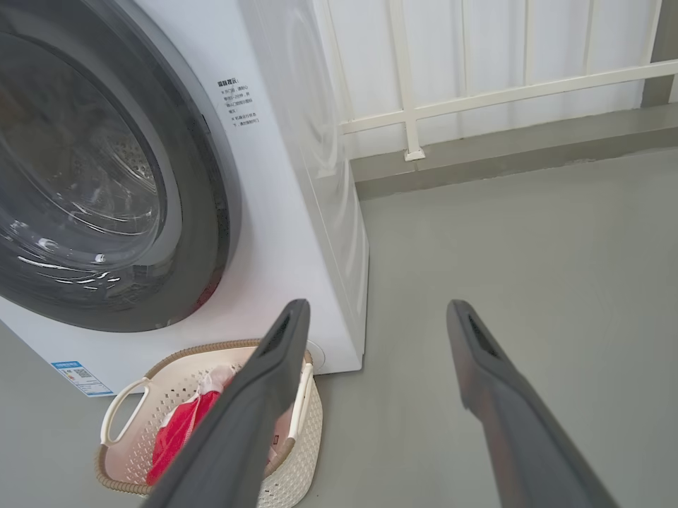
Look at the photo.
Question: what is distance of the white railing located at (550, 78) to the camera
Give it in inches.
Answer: 42.2in

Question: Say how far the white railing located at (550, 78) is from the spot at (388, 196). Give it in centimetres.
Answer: 65.8cm

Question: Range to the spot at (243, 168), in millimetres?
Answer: 406mm

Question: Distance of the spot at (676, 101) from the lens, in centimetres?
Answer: 106.7cm

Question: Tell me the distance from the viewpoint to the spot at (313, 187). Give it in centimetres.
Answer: 47.1cm

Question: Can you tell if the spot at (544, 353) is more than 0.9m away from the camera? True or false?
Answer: false

